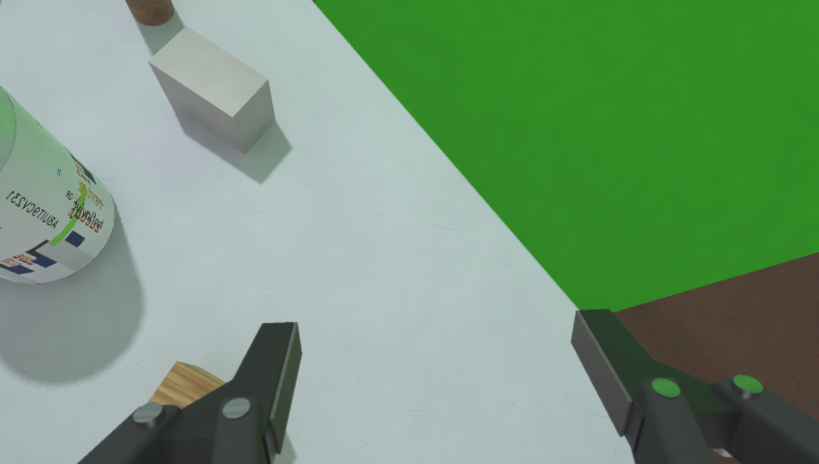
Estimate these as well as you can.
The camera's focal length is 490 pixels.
Viewed through the wrist-mounted camera, the block at <214, 89> is displaced vertically from the gripper's boresight by 0.7 inches up.
The lateral shift required before the jaws line up with the block at <214, 89> is 4.3 inches left.
In my own camera frame, to point at the surface at <449, 433> I have to go down.
The remaining forward travel before the fingers are even with the block at <214, 89> is 8.1 inches.
The in-plane displacement between the gripper axis and the surface at <194, 23> amounts to 5.7 inches left and 1.8 inches up.
Projected onto the approach axis, the distance from the fingertips to the surface at <194, 23> comes to 11.6 inches.
